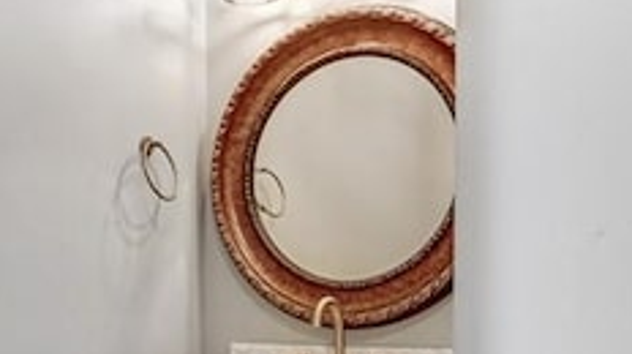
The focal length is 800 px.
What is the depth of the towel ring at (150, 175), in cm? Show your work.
Edge pixels: (152, 136), (165, 203)
Real size ~ 19.2 cm
Apparent size = sqrt((165 - 152)**2 + (203 - 136)**2) = 68 px
Depth = focal length * real size / apparent size = 800 * 19.2 / 68 = 225.9 cm
